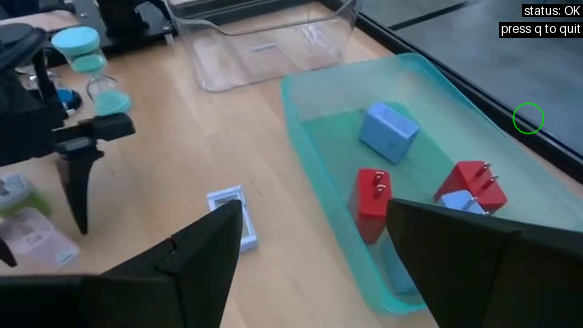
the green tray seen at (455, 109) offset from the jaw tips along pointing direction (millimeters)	234
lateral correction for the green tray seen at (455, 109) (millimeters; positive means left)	-173
